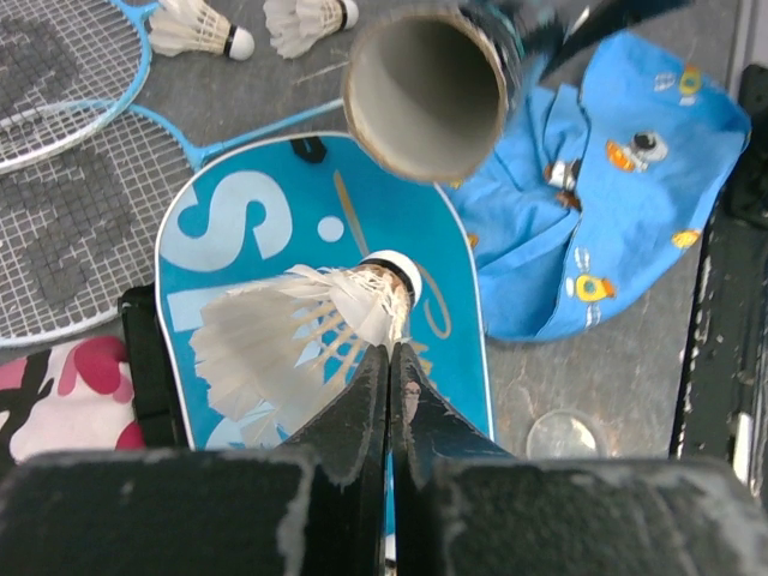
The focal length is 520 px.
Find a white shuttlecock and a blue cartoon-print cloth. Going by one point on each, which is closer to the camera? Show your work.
White shuttlecock: pixel (189, 24), depth ≈ 44.0 cm
Blue cartoon-print cloth: pixel (645, 135), depth ≈ 49.8 cm
Depths: 44.0 < 49.8
Closer: white shuttlecock
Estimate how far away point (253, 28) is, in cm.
49.6
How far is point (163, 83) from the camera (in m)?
0.464
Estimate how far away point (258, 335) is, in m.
0.157
